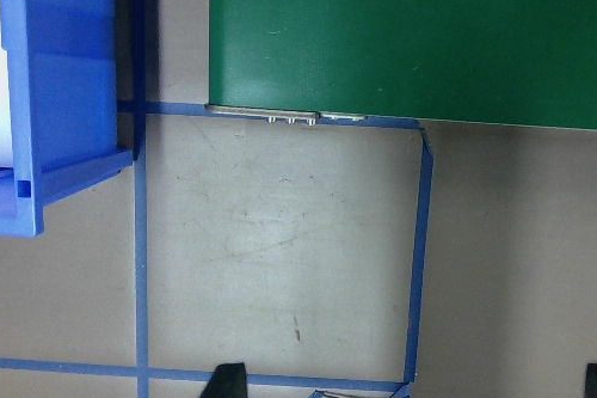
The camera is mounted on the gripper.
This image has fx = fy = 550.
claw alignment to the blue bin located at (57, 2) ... Left by 22.0 cm and up by 14.5 cm
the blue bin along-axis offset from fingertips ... 21.2 cm
